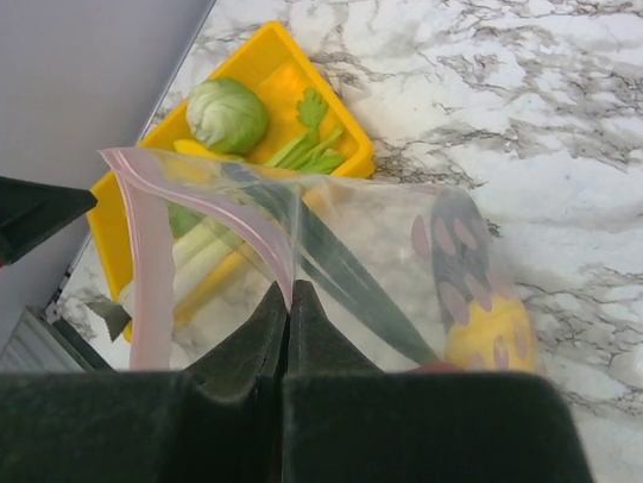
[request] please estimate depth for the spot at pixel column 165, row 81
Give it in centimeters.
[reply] around 77.3 centimeters
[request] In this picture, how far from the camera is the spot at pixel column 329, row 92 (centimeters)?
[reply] around 50.9 centimeters
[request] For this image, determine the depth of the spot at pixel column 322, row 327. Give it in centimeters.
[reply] around 10.1 centimeters
